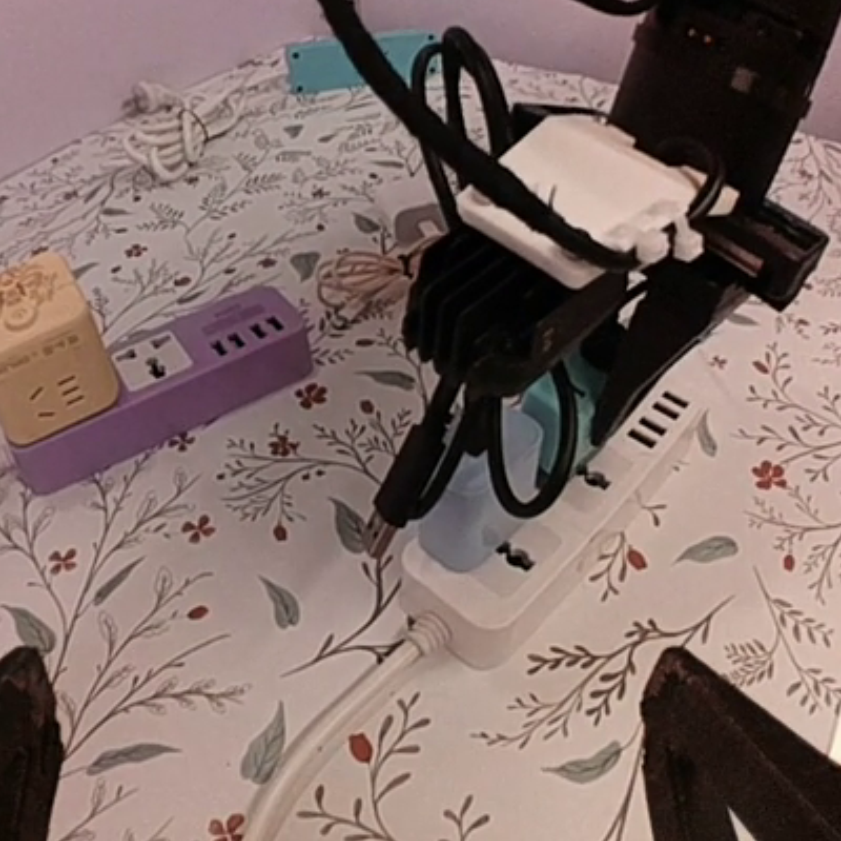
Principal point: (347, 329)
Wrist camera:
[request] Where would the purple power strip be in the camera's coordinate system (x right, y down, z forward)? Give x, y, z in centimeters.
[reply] (-8.1, 2.0, 33.2)
